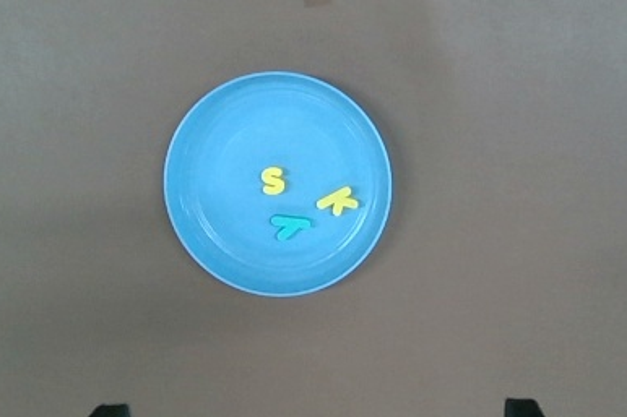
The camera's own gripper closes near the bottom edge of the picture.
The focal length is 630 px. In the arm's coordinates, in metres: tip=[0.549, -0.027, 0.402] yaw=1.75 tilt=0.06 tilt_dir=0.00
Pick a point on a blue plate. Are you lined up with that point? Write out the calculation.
Blue plate: pixel (260, 153)
Spot straight below the gripper: (354, 178)
Error right in the picture ≈ -0.082 m
Error up in the picture ≈ 0.024 m
Picture right, in the arm's axes = (cos(yaw), sin(yaw)) = (cos(1.75), sin(1.75)) = (-0.178, 0.984)
Picture up, in the arm's axes = (-sin(yaw), cos(yaw)) = (-0.984, -0.178)
Move = error right · picture right + error up · picture up = -0.082 · (-0.178, 0.984) + 0.024 · (-0.984, -0.178) = (-0.009, -0.085) m
Target = tip + move = (0.549, -0.027) + (-0.009, -0.085) = (0.540, -0.112) m
Length of the move = √((-0.009)² + (-0.085)²) = 0.085 m
Lined up (within 0.02 m)? 0.085 ≥ 0.02, so no
